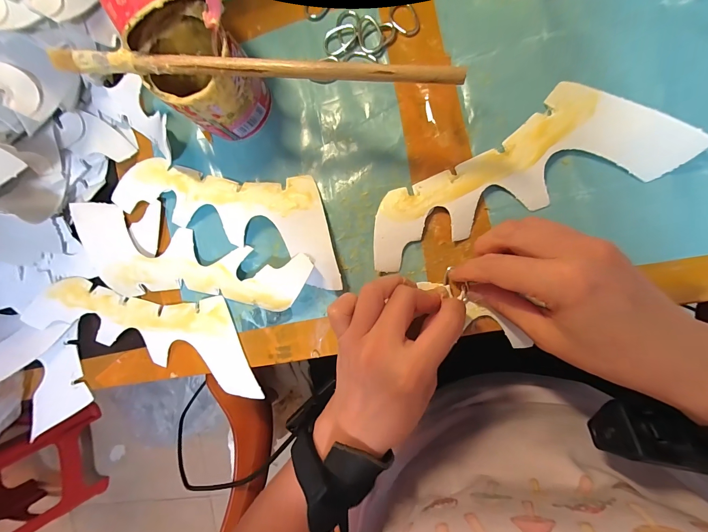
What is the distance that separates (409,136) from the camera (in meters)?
0.248

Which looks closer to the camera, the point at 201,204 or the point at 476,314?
the point at 476,314

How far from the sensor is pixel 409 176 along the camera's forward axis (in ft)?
0.818

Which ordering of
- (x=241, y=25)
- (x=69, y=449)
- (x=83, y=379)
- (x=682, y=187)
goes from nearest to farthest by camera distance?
1. (x=682, y=187)
2. (x=241, y=25)
3. (x=83, y=379)
4. (x=69, y=449)

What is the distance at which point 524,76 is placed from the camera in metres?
0.233

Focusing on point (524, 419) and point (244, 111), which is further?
point (524, 419)

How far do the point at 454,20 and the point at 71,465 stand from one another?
1576 mm

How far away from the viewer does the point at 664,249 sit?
225mm

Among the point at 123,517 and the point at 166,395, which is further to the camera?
the point at 123,517

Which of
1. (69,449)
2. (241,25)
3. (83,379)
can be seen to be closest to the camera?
(241,25)

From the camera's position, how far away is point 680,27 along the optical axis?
218mm

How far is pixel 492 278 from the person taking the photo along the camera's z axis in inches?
7.92

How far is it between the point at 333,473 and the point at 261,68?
0.867 ft

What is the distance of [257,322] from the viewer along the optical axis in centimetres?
27.6

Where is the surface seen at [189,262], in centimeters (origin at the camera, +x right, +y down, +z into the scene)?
(-14.4, -0.3, 27.7)

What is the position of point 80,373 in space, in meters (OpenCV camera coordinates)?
(-0.266, 0.104, 0.309)

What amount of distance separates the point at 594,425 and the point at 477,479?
0.089m

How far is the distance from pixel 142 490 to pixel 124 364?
125.3cm

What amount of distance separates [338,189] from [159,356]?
0.221m

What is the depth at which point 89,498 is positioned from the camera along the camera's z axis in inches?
44.01

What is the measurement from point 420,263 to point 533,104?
0.464 feet

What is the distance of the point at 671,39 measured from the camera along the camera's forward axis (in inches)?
8.66

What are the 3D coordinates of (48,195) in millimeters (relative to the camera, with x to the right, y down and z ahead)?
(-268, -62, 279)
